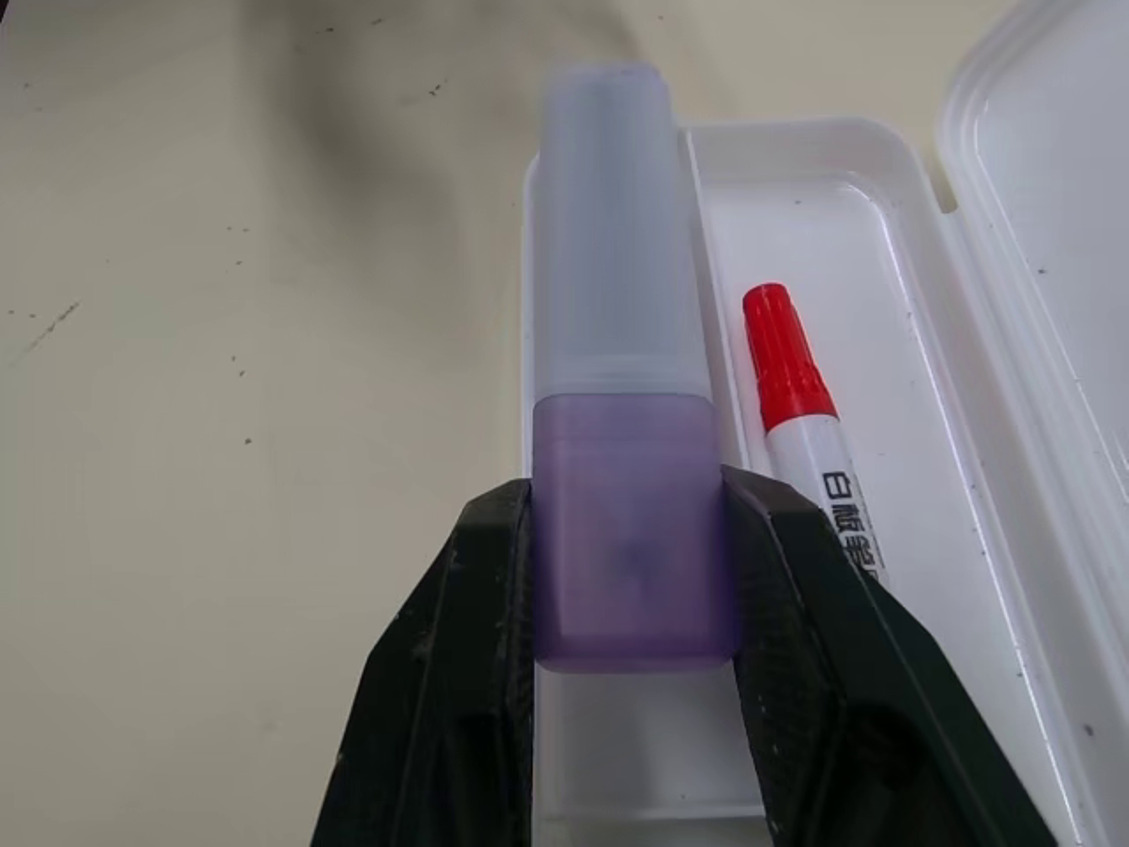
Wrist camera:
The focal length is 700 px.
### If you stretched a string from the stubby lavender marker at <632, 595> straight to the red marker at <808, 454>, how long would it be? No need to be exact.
6 cm

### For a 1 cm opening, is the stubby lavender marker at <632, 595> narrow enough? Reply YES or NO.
NO

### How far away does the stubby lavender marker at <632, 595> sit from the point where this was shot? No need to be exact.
9 cm

